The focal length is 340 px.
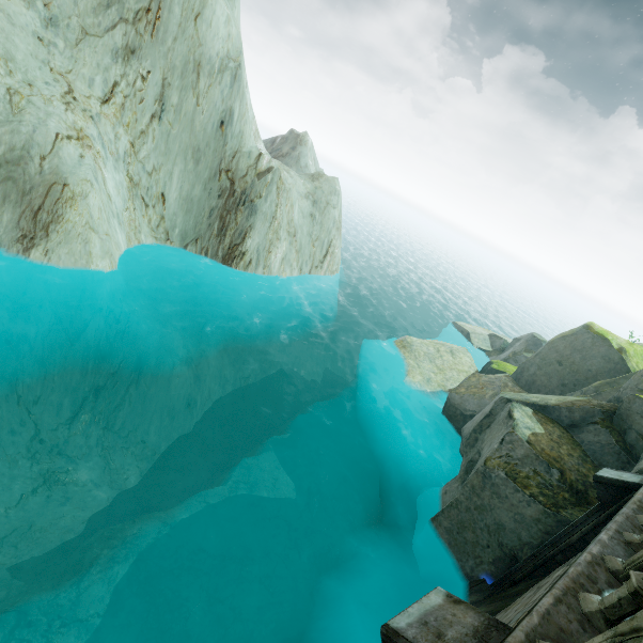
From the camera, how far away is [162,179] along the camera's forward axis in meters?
18.1

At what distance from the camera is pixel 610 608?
3071 millimetres

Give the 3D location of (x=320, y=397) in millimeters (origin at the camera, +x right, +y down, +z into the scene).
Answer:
(-63, 6071, 26936)

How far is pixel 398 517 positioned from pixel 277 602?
6323 mm

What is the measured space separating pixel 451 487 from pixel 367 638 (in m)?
5.24

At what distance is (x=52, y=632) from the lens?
25.8 feet

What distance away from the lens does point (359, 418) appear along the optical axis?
64.2 feet

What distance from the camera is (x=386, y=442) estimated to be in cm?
1698

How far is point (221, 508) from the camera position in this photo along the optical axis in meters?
12.1

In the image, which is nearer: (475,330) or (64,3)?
(64,3)

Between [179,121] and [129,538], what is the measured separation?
18.5 m

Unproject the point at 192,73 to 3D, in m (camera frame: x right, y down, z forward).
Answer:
(-6.43, -12.35, 17.16)

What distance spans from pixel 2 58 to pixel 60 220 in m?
5.94

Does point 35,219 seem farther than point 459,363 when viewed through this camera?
No

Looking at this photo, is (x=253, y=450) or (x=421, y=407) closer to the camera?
(x=253, y=450)

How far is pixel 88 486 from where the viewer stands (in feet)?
47.9

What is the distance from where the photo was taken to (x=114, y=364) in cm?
1575

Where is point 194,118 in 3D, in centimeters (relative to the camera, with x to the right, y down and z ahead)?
(-662, -1059, 1792)

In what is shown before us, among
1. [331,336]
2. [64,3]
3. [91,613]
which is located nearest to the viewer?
[91,613]

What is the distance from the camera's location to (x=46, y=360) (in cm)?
1372

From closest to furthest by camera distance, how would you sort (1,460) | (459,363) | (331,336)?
(1,460)
(459,363)
(331,336)

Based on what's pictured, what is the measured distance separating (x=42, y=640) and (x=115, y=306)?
11.2 m

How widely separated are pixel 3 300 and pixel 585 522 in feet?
62.2
